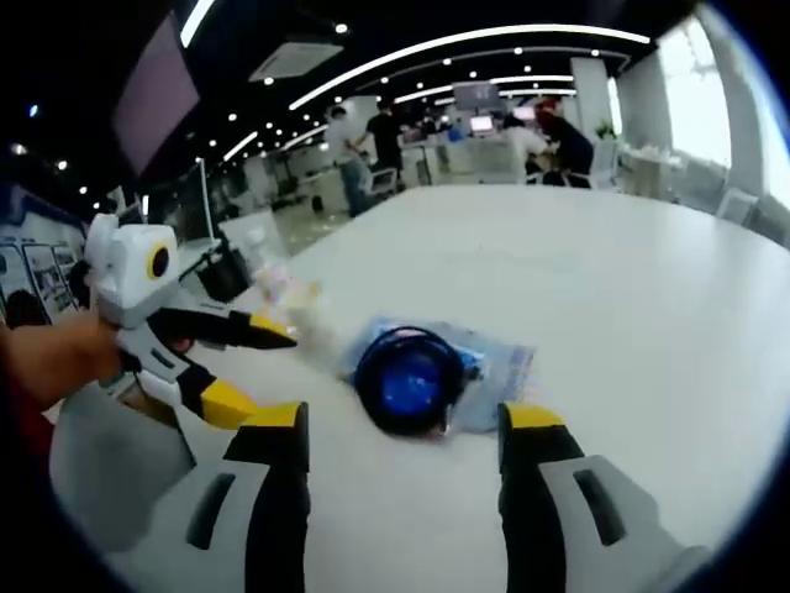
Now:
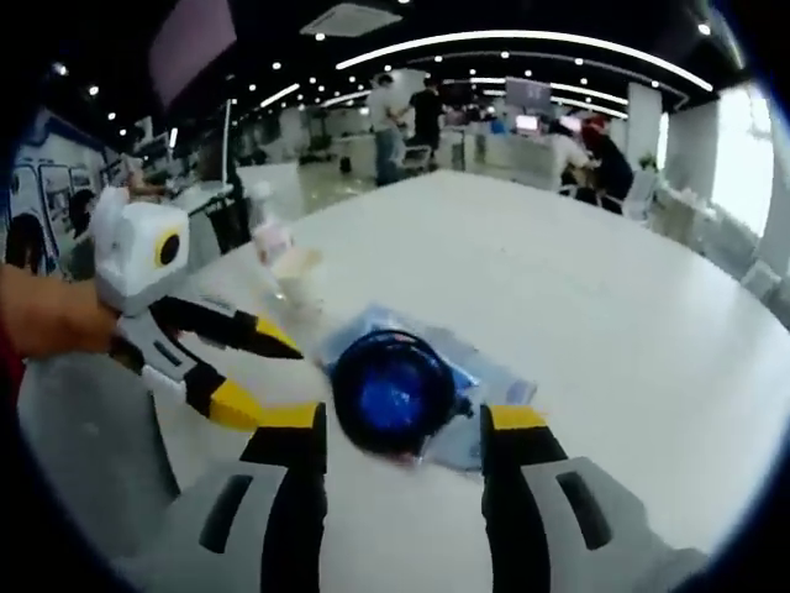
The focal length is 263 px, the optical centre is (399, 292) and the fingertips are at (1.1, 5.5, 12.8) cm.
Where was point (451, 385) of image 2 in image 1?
[460, 364]
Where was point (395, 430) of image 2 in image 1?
[419, 412]
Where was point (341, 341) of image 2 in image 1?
[355, 354]
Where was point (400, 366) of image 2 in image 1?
[412, 357]
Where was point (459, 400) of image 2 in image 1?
[469, 370]
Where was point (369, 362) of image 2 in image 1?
[384, 362]
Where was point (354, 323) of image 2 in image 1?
[364, 334]
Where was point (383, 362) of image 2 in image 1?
[396, 359]
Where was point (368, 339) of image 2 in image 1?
[379, 342]
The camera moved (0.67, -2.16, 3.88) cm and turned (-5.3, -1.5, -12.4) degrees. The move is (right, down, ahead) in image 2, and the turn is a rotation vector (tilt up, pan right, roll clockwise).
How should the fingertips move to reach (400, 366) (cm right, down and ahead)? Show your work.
In image 1: (412, 357)
Lens distortion: small
With the camera's turn undone = (412, 357) rotated by (5.3, 1.5, 12.4) degrees = (407, 334)
Parallax in y = 334 − 366 = -32 px
Pixels from centre = 334 − 292 = 42 px
Depth = (focal length × move down − pixels from centre × move ahead) / parallax = (263 × (-2.16) − 42 × 3.88) / (-32) = (-568.08 − 162.96) / (-32) = -731.04 / (-32) = 22.8 cm
Right of the camera ≈ 0.1 cm
Down from the camera ≈ 6.6 cm
Offset = (right, down, depth) − fingertips = (0.1, 6.6, 22.8) − (1.1, 5.5, 12.8) = (-1.0, 1.1, 10.0) cm
Between the fingers? no
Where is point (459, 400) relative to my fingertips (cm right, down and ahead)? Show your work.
In image 1: (469, 370)
Lens distortion: too large to triangulate
Estimated depth ≈ 18.6 cm
Right of the camera ≈ 4.6 cm
Down from the camera ≈ 8.4 cm
Offset = (right, down, depth) − fingertips = (4.6, 8.4, 18.6) − (1.1, 5.5, 12.8) = (3.5, 2.9, 5.8) cm
Between the fingers? no
